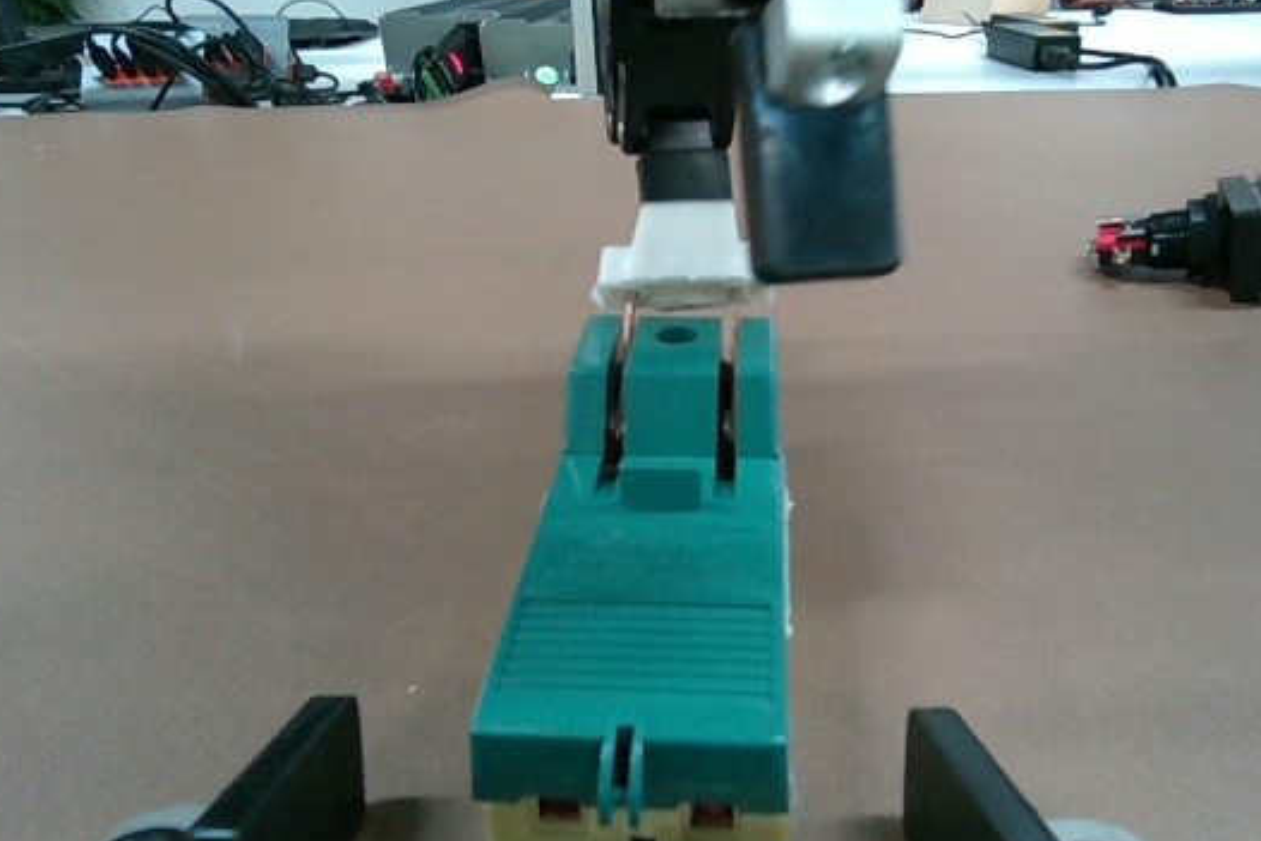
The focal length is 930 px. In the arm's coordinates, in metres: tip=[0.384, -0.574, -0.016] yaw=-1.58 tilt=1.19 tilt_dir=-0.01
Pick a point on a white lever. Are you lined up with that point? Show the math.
White lever: pixel (677, 262)
Going straight down, the gripper lands at: (641, 751)
Gap right in the picture ≈ 0.007 m
Gap up in the picture ≈ 0.081 m
Picture right, in the arm's axes = (cos(yaw), sin(yaw)) = (cos(-1.58), sin(-1.58)) = (-0.009, -1.000)
Picture up, in the arm's axes = (-sin(yaw), cos(yaw)) = (1.000, -0.009)
Move = gap right × picture right + gap up × picture up = 0.007 × (-0.009, -1.000) + 0.081 × (1.000, -0.009) = (0.081, -0.008) m
New position = tip + move = (0.384, -0.574) + (0.081, -0.008) = (0.465, -0.582) m
Length of the move = √(0.081² + (-0.008)²) = 0.081 m
Lined up (within 0.02 m)? 0.081 ≥ 0.02, so no
